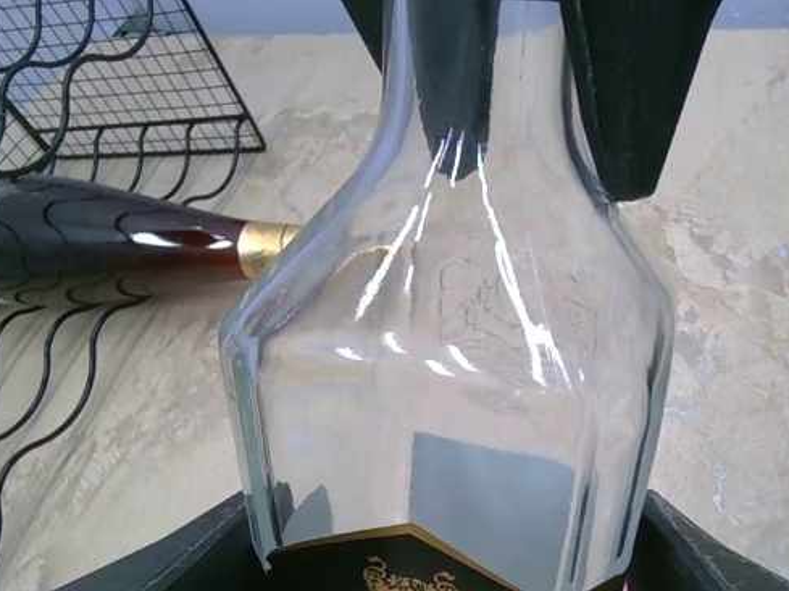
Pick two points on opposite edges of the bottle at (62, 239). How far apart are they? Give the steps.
True size ≈ 7.0 cm
Edge pixels: (62, 178), (62, 304)
Apparent size = 304 − 178 = 126 px
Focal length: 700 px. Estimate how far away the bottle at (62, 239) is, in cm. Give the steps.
Distance = focal length × true size / apparent size = 700 × 7.0 / 126 = 38.9 cm
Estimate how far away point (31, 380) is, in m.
0.397
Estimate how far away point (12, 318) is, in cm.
42.0
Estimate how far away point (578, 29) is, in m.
0.087
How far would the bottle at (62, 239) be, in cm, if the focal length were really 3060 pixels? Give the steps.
Distance = focal length × true size / apparent size = 3060 × 7.0 / 126 = 170.0 cm
